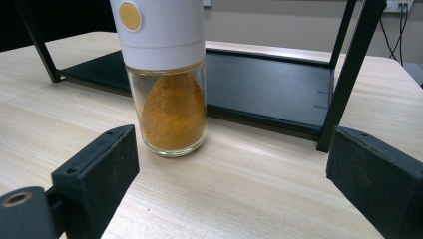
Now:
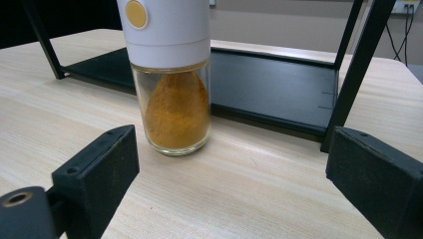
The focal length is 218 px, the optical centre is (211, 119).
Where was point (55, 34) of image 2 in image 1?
[50, 37]
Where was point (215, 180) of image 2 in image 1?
[212, 181]
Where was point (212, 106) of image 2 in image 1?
[208, 107]
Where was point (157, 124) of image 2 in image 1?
[153, 126]
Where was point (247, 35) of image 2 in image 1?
[244, 36]
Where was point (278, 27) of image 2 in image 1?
[274, 27]
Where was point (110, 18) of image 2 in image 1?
[106, 21]
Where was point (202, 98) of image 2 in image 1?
[197, 99]
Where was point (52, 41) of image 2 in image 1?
[47, 44]
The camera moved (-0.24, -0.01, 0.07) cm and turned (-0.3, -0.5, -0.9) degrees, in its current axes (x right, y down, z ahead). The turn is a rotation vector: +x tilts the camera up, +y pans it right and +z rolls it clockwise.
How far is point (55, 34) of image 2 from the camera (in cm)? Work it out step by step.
Same point in image 1: (50, 37)
Lens distortion: small
With the camera's turn undone = (50, 37) rotated by (0.3, 0.5, 0.9) degrees = (54, 34)
Disparity in x = 54 - 55 = -1 px, too small to triangulate
Estimated depth ≈ 114.8 cm
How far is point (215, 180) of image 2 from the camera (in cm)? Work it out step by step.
Same point in image 1: (212, 181)
Lens distortion: small
With the camera's turn undone = (212, 181) rotated by (0.3, 0.5, 0.9) degrees = (213, 180)
Disparity in x = 213 - 215 = -2 px, too small to triangulate
Estimated depth ≈ 21.4 cm
